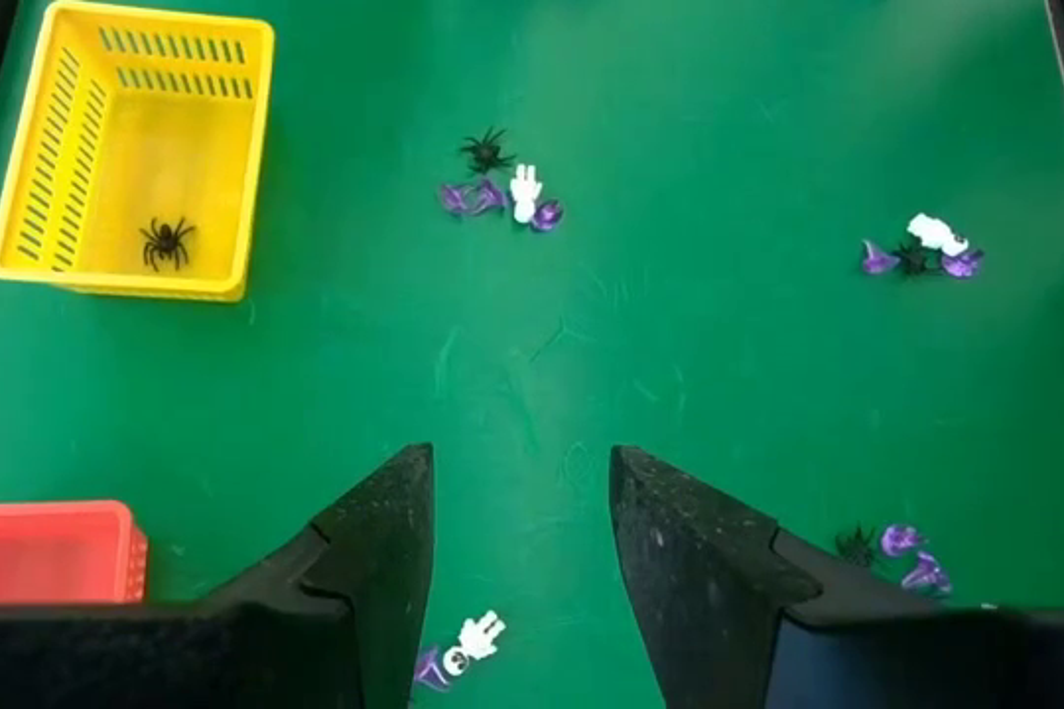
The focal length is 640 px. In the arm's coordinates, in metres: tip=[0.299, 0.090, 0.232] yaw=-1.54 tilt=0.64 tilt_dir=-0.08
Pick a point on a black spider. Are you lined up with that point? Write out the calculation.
Black spider: at (168, 241)
Where the gripper would land, going straight down: (449, 525)
Gap right in the image ≈ -0.158 m
Gap up in the image ≈ 0.150 m
Image right, in the arm's axes = (cos(yaw), sin(yaw)) = (cos(-1.54), sin(-1.54)) = (0.031, -1.000)
Image up, in the arm's axes = (-sin(yaw), cos(yaw)) = (1.000, 0.031)
Move = gap right · image right + gap up · image up = -0.158 · (0.031, -1.000) + 0.150 · (1.000, 0.031) = (0.145, 0.163) m
New position = tip + move = (0.299, 0.090) + (0.145, 0.163) = (0.444, 0.253) m
Distance to move = √(0.145² + 0.163²) = 0.218 m
Lined up (within 0.02 m)? 0.218 ≥ 0.02, so no
